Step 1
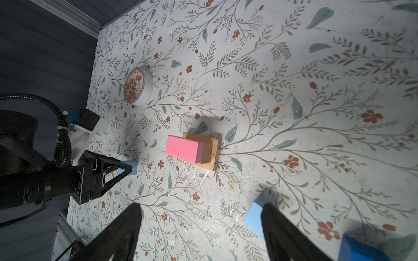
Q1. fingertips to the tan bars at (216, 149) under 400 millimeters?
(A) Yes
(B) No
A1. A

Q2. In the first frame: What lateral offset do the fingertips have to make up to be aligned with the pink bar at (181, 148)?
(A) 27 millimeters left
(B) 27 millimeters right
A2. A

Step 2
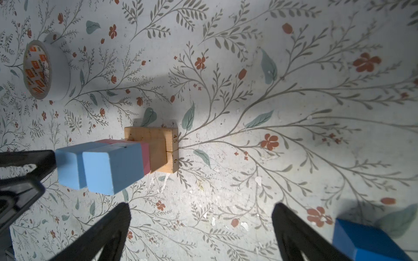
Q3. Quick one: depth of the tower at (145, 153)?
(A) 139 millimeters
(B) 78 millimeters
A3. A

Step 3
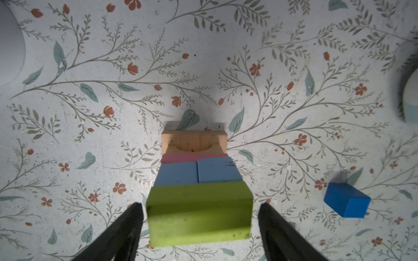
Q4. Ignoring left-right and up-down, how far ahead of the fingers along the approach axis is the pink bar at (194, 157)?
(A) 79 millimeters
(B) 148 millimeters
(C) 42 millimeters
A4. C

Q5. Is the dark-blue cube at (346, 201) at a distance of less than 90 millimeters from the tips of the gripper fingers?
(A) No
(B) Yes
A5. A

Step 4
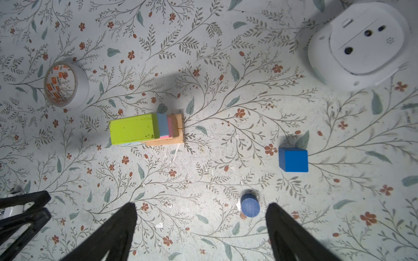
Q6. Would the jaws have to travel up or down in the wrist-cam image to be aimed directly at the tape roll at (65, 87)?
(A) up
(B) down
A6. A

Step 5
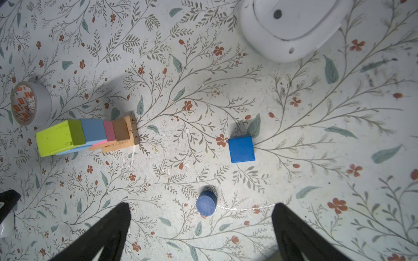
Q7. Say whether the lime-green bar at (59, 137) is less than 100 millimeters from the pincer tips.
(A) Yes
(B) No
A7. B

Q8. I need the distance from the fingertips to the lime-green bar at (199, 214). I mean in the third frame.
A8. 12 millimeters

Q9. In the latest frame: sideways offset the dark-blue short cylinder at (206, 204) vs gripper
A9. 9 millimeters right

